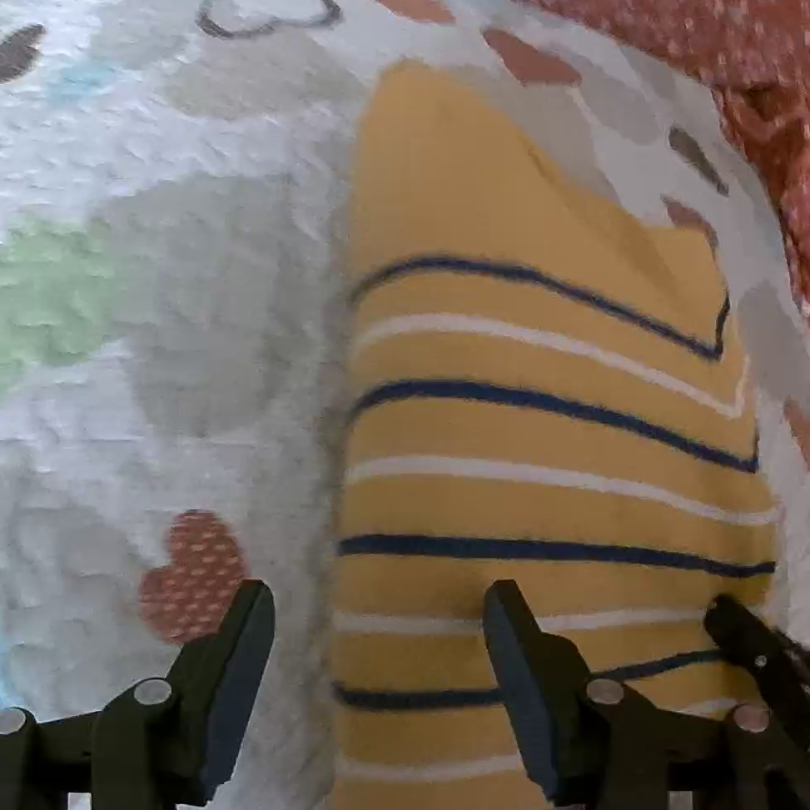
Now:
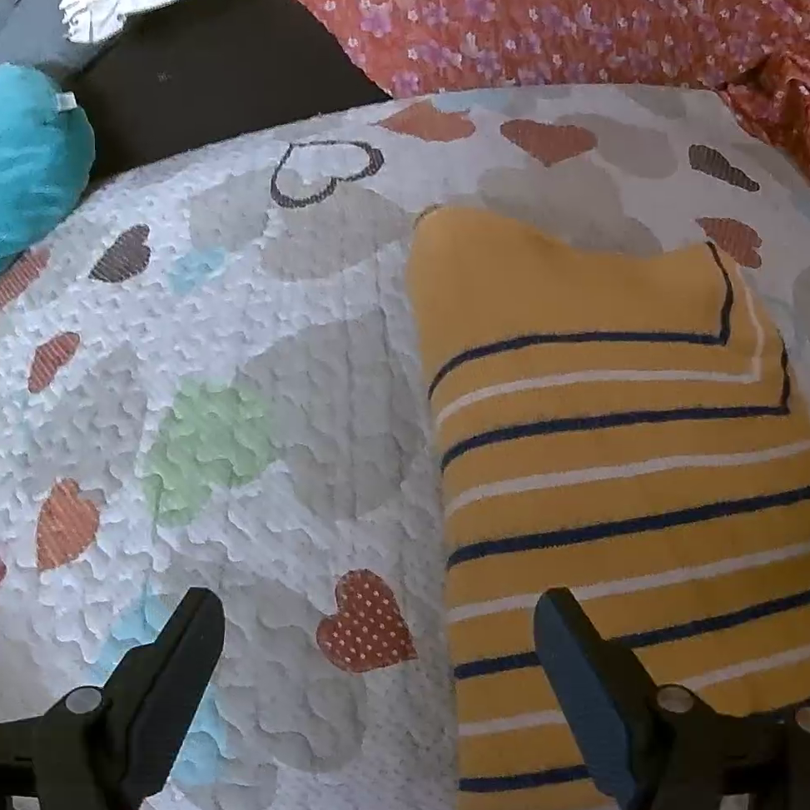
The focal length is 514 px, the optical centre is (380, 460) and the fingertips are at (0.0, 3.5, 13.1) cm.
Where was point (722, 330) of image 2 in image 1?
[716, 343]
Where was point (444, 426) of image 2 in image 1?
[377, 348]
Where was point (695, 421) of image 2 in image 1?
[672, 446]
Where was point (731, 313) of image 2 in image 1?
[724, 326]
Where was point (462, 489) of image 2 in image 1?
[397, 449]
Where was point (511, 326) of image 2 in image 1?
[500, 249]
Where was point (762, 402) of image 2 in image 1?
[737, 446]
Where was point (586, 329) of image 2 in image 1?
[589, 289]
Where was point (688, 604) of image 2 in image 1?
[613, 650]
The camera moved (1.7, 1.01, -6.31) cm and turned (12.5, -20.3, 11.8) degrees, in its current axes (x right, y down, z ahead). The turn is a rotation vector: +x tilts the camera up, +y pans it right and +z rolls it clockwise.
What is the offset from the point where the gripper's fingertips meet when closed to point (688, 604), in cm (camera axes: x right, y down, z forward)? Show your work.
In image 1: (613, 650)
Lens distortion: large, but it has little effect on this depth
With the camera's turn undone = (613, 650) rotated by (-12.5, 20.3, -11.8) degrees = (1015, 778)
Shift in x = 1015 - 688 = 327 px
Pixels from centre = 1015 - 380 = 635 px
Depth = (focal length · move right - pixels from centre · move ahead) / shift = (514 · 1.7 - 635 · (-6.31)) / 327 = (873.8 - (-4006.85)) / 327 = 4880.65 / 327 = 14.9 cm
Right of the camera ≈ 10.6 cm
Down from the camera ≈ 5.0 cm
Offset = (right, down, depth) - fingertips = (10.6, 5.0, 14.9) - (0.0, 3.5, 13.1) = (10.6, 1.5, 1.8) cm
Is that point where the fingertips would close? no
